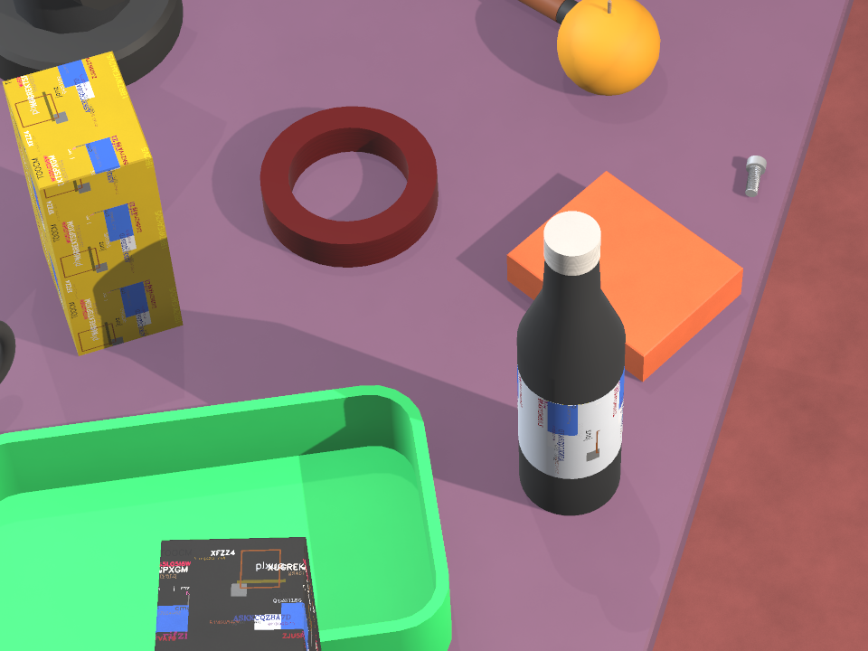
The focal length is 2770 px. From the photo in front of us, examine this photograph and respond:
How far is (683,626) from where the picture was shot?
242.7cm

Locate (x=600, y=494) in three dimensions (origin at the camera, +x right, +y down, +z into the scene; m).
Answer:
(0.097, 0.098, 1.615)

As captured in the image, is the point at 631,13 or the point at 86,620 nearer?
the point at 86,620

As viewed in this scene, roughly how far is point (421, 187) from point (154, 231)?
0.19m

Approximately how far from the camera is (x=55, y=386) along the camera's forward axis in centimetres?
169.0

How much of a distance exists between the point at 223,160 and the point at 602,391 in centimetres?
37.6

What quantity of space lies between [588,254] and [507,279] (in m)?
0.28

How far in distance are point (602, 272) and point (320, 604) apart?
0.28m

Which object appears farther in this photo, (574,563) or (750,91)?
(750,91)

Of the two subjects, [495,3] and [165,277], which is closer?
[165,277]

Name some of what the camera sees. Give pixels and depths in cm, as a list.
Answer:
- box (95,202): 159.5 cm

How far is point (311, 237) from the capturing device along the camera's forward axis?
1721mm

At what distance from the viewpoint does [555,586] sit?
1.60 m

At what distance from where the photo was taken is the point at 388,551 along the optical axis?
5.283ft

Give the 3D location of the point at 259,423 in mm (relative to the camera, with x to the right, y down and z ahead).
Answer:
(-102, 57, 1619)

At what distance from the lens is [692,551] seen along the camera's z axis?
247.1cm

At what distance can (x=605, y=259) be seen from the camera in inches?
66.85

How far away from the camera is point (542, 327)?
1501 mm
